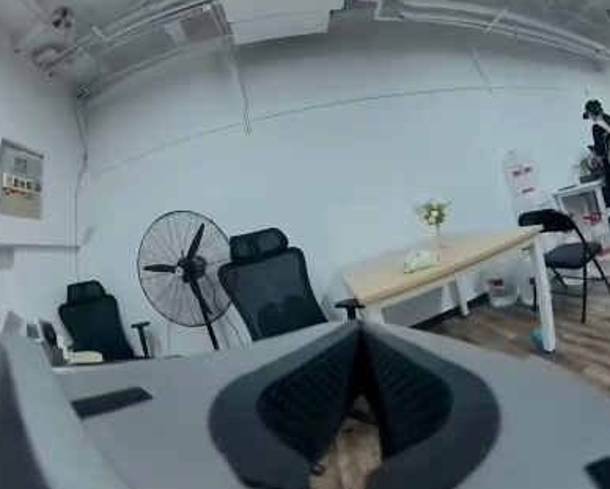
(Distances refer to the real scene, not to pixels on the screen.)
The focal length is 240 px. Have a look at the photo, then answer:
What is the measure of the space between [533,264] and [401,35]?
255.4 centimetres

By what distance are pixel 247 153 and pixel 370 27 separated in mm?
1861

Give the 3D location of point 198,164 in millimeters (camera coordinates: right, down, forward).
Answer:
(-908, -637, 1923)

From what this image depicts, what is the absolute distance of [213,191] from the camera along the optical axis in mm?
1913

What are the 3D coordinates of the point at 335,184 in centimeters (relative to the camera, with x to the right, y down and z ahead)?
(23.3, -47.4, 184.2)

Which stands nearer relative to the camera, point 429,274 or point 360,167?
point 429,274

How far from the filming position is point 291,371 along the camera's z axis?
0.079 meters

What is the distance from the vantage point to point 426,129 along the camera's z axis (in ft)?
5.821

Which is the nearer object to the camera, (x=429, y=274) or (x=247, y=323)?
(x=429, y=274)

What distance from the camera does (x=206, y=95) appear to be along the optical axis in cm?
191.0

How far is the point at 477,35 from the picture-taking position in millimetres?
1686

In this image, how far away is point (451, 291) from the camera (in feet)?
5.836

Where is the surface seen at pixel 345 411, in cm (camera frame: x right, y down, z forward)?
(1.4, 7.6, 9.8)

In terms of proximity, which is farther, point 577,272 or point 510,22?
point 510,22

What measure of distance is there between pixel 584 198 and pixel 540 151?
0.911m

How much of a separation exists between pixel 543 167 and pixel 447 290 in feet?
6.044

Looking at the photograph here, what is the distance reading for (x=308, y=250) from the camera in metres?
1.862

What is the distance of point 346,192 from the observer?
183.6cm

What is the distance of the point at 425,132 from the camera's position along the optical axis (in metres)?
1.776

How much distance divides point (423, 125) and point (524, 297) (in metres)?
1.764

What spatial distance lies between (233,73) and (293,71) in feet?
1.770
